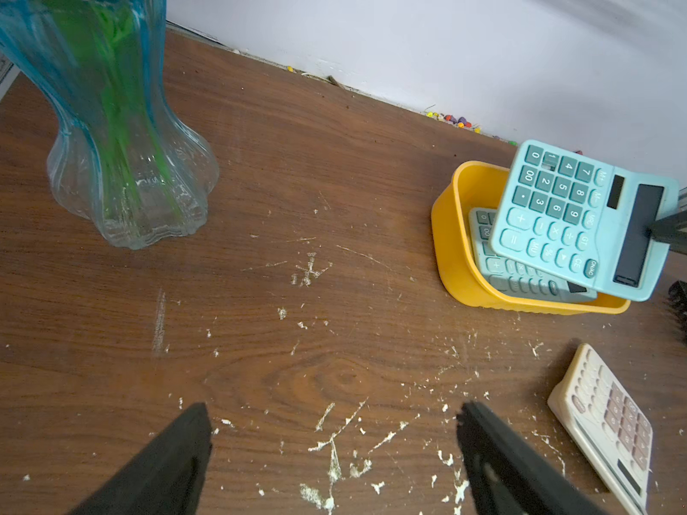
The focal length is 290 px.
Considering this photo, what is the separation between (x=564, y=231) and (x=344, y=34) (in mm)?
347

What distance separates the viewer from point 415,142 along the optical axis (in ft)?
1.419

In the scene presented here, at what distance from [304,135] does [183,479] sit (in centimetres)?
34.7

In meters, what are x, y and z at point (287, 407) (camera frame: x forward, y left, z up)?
(0.254, 0.050, -0.124)

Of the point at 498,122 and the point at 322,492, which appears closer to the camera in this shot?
the point at 322,492

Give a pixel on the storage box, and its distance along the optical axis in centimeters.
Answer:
(452, 259), 32.4 centimeters

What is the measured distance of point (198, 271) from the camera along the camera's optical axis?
0.870 feet

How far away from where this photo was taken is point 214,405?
236 mm

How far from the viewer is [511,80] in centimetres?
45.2

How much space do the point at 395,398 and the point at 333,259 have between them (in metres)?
0.145

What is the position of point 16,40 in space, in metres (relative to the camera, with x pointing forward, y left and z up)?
(0.106, 0.128, 0.079)

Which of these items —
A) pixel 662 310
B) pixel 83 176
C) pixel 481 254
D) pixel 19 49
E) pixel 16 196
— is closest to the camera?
pixel 19 49

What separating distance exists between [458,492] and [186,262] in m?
0.328

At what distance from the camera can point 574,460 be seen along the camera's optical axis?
338 millimetres

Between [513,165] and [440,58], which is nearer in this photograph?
[513,165]

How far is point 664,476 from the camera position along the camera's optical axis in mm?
374

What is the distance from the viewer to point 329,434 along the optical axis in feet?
0.850

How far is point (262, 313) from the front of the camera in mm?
273

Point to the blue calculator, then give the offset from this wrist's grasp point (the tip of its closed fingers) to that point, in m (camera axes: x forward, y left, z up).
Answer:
(563, 213), offset (0.200, -0.220, 0.090)
